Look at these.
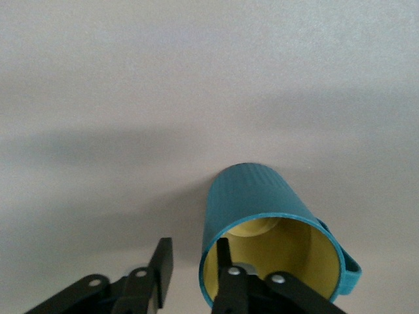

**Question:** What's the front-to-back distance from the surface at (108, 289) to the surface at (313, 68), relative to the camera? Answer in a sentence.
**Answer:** The range offset of the surface at (313, 68) beyond the surface at (108, 289) is 3.4 in.

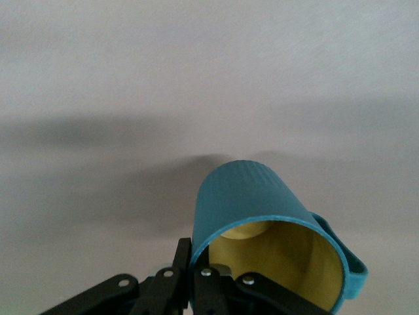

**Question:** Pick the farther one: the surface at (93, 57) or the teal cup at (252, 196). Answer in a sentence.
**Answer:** As for the surface at (93, 57) and the teal cup at (252, 196), the farther away is the surface at (93, 57).

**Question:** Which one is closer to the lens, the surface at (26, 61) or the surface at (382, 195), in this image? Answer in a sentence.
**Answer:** Between the surface at (26, 61) and the surface at (382, 195), the one more in the foreground is the surface at (26, 61).

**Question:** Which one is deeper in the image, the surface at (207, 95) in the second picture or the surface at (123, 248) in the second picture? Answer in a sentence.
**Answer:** Of the surface at (123, 248) in the second picture and the surface at (207, 95) in the second picture, the one with the larger depth is the surface at (123, 248) in the second picture.

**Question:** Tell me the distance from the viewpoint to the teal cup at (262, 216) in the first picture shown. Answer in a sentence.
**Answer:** Measured from the camera, the teal cup at (262, 216) in the first picture shown is 5.3 in away.

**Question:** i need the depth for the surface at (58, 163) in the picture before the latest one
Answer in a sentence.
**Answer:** The estimated depth of the surface at (58, 163) in the picture before the latest one from the camera is 8.5 in.

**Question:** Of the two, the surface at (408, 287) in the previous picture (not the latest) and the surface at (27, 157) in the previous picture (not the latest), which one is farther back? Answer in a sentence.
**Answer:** Measured from the camera, the farther of the surface at (408, 287) in the previous picture (not the latest) and the surface at (27, 157) in the previous picture (not the latest) is the surface at (408, 287) in the previous picture (not the latest).

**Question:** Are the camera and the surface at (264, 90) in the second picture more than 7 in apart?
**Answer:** yes

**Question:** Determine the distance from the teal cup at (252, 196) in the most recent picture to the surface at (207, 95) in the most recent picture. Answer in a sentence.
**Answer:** distance from the teal cup at (252, 196) in the most recent picture to the surface at (207, 95) in the most recent picture is roughly 5.5 in

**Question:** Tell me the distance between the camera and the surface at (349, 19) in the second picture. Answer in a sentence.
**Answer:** The camera's distance to the surface at (349, 19) in the second picture comes out to 9.0 in.

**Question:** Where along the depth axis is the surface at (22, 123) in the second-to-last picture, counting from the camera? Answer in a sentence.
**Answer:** The range from the camera to the surface at (22, 123) in the second-to-last picture is 8.1 in.

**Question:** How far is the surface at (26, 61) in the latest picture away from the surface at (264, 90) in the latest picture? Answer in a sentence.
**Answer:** The real-world distance between the surface at (26, 61) in the latest picture and the surface at (264, 90) in the latest picture is approximately 9.0 in.

